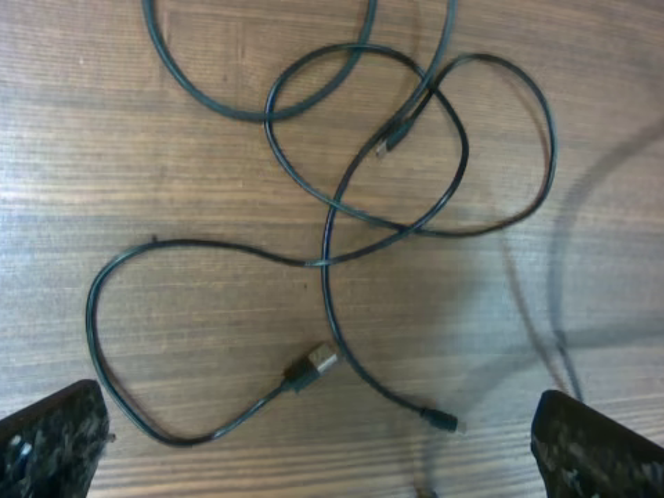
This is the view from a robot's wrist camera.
Q: How much distance lies between the surface at (233, 241) and the surface at (219, 284), point to point (metres)?
A: Approximately 0.023 m
Q: Estimate how far the surface at (559, 314) lies from the surface at (643, 465) in the physical scene. Answer in metres.
A: Approximately 0.253 m
Q: please estimate depth for the surface at (511, 169)
Answer in metres.
A: Approximately 0.280 m
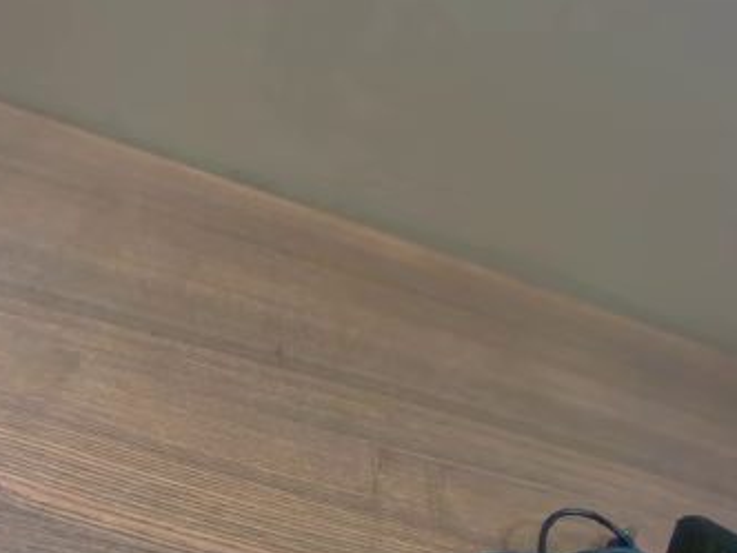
Q: How much distance lies between the surface at (735, 500) and the surface at (78, 92), point to point (metres)?
A: Approximately 0.578 m
Q: Estimate how far the surface at (549, 394) lies from the surface at (303, 21) in the physical scene. Answer in metres.
A: Approximately 0.339 m
Q: please estimate depth for the surface at (316, 114)
Answer in metres.
A: Approximately 0.604 m
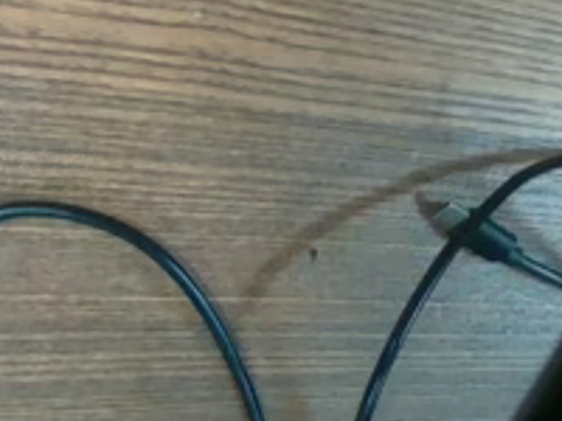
Q: How much distance lies between the surface at (12, 360) and the surface at (453, 91), point to point (metres)?
A: Approximately 0.125 m
Q: Estimate how far the surface at (369, 357) lies from the surface at (476, 94) in the physical scene. Answer in metres.
A: Approximately 0.074 m
Q: please estimate depth for the surface at (363, 262)
Answer in metres.
A: Approximately 0.231 m
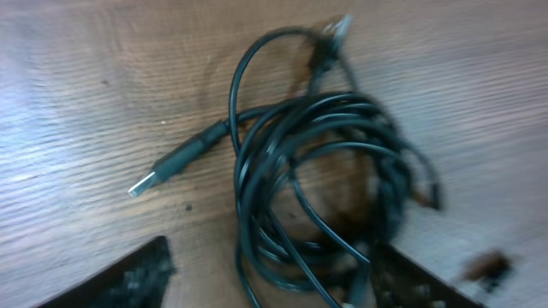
Q: How much distance lies between the surface at (396, 26) and the surface at (496, 99), point to point (metres)?
A: Approximately 0.086 m
Q: Estimate how far the surface at (471, 92) lies from the surface at (104, 85) in the physical scene. Answer in metres.
A: Approximately 0.206 m
Q: please estimate depth for the surface at (353, 235)
Answer in metres.
A: Approximately 0.156 m
